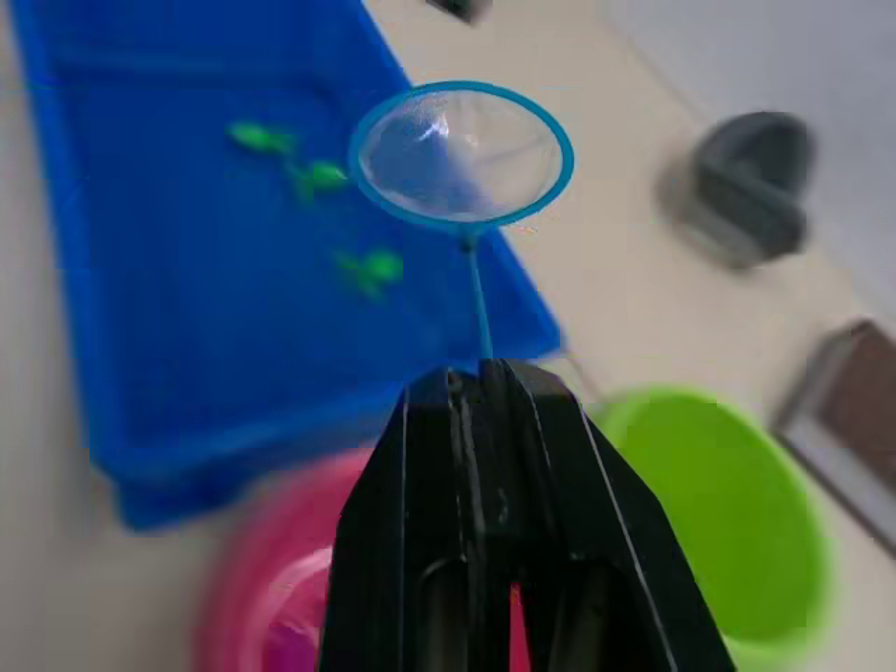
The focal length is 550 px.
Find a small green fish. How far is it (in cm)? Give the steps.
Pixel: (259, 139)
Edge pixels: (229, 129), (292, 148)
Apparent size = sqrt((292 - 229)^2 + (148 - 129)^2) = 66 px
True size: about 3.9 cm
Distance from the camera = focal length * true size / apparent size = 550 * 3.9 / 66 = 32.5 cm
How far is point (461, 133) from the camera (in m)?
0.19
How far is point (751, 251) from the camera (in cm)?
48.1
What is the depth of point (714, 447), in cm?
24.5
